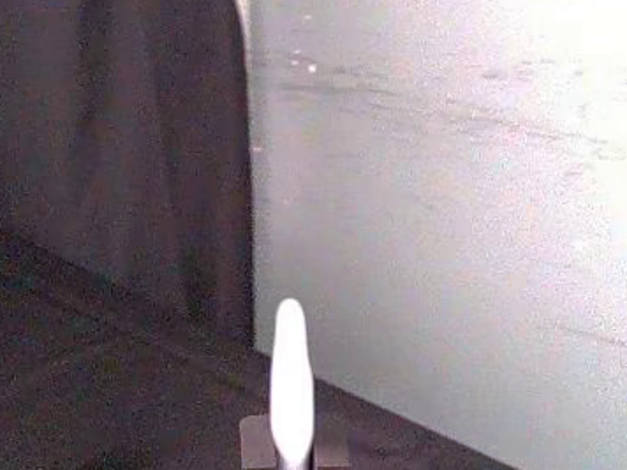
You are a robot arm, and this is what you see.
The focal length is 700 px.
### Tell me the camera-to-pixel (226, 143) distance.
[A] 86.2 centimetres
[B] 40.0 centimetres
[A] 86.2 centimetres

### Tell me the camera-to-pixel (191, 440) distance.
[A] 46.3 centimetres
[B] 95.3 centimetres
[A] 46.3 centimetres

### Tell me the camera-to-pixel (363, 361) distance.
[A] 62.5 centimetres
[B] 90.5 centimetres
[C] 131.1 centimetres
[B] 90.5 centimetres

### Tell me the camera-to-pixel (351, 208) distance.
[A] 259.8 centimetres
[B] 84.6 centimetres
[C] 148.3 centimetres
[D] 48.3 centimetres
[B] 84.6 centimetres

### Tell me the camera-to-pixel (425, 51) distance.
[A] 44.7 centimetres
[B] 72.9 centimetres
[B] 72.9 centimetres

